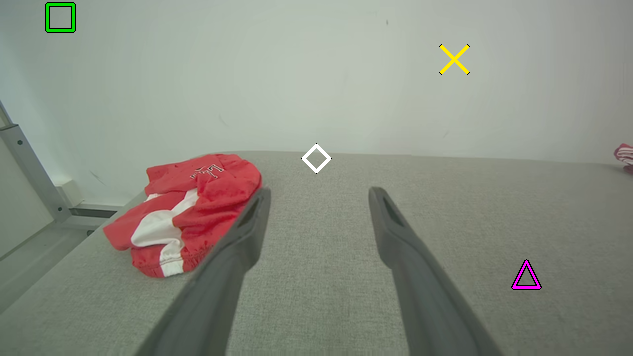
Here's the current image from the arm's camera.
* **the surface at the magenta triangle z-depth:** 220 mm.
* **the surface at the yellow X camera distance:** 530 mm.
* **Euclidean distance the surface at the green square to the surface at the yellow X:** 937 mm.
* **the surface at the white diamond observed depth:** 444 mm.
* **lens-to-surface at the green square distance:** 533 mm.
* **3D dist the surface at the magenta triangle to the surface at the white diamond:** 329 mm.
